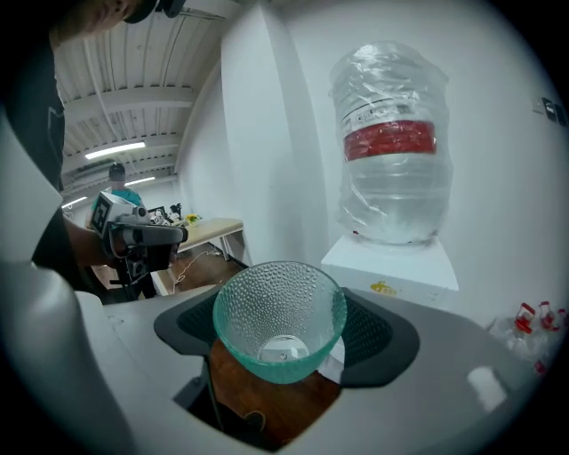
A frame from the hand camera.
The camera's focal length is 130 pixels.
> Which one's further back, the spot at pixel 384,203 or the spot at pixel 403,161?
spot at pixel 384,203
> Which of these two is further from the camera: the spot at pixel 374,137, the spot at pixel 218,259?
spot at pixel 218,259
> Tell me the distance from the viewpoint to the spot at pixel 380,125. Give it in centimetres. Number only.
16.4
> I need to know: is the spot at pixel 403,196 nearer the camera than the spot at pixel 405,249 is? Write 1 for yes and 0 for no.
1
> how far between the spot at pixel 405,249 and the spot at pixel 403,161
Give it in centimetres. Number only.
17.2
